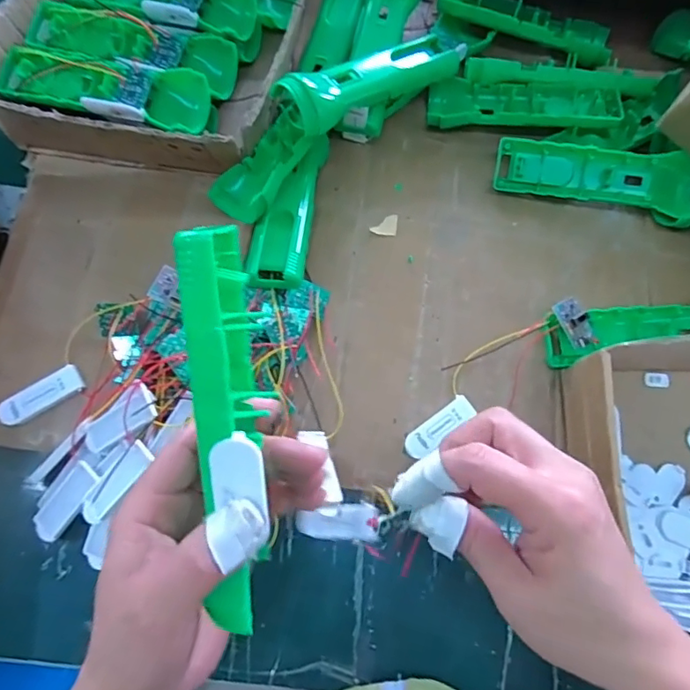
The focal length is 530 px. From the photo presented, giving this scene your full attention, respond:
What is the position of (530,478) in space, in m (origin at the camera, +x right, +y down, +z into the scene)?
(0.072, 0.051, 0.204)

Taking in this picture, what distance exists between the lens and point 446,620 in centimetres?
35.7

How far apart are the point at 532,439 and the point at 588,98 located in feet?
1.152

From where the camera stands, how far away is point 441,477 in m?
0.218

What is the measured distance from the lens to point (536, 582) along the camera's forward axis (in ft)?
0.668

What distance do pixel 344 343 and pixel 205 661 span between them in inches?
8.95

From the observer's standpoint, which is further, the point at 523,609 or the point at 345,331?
the point at 345,331

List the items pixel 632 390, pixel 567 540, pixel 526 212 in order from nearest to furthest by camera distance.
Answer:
pixel 567 540
pixel 632 390
pixel 526 212

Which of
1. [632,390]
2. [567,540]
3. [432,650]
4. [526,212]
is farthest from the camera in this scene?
[526,212]

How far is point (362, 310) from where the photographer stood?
418mm

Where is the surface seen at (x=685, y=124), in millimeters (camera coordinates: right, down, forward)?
(248, -161, 370)

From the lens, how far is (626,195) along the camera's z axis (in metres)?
0.419

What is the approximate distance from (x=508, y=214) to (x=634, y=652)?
0.333 m

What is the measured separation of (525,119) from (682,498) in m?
0.321

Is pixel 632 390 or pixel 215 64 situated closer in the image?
pixel 632 390

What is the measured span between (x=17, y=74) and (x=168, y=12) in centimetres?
13.1

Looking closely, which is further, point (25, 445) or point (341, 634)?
point (25, 445)

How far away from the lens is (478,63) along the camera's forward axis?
0.452 metres

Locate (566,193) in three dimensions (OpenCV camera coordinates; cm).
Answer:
(18.6, -12.7, 43.2)

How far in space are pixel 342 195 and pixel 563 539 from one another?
33.6 cm

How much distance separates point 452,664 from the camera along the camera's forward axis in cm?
34.9

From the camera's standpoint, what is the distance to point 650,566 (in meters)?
0.348

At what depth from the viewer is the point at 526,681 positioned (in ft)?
1.134
